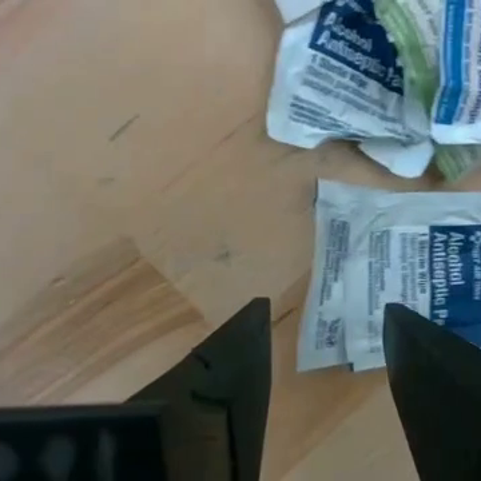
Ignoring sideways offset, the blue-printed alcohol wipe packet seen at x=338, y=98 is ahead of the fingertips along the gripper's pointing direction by 0.019 m.
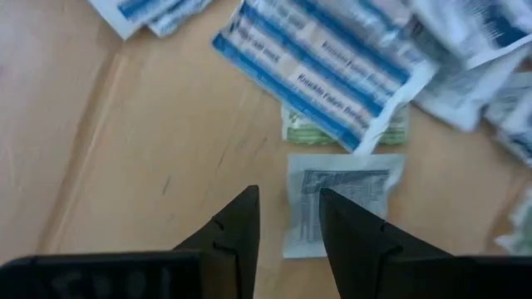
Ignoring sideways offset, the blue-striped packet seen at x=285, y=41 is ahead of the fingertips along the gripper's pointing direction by 0.026 m.
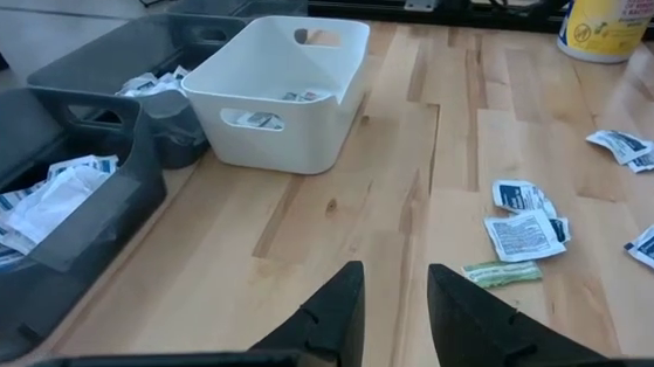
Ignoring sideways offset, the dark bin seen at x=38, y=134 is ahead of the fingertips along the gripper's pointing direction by 0.242 m.
